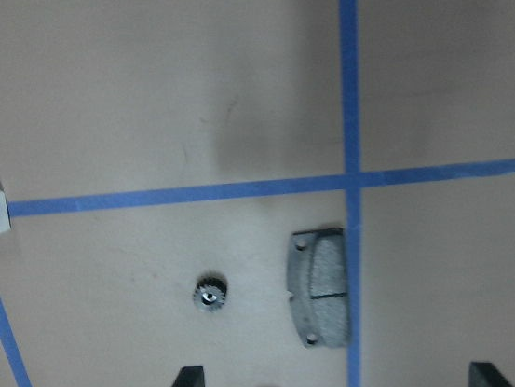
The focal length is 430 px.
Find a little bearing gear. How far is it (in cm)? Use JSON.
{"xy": [210, 291], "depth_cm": 30.5}
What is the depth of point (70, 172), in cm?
27.5
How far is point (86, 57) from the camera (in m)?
0.25
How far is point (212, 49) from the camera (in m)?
0.26
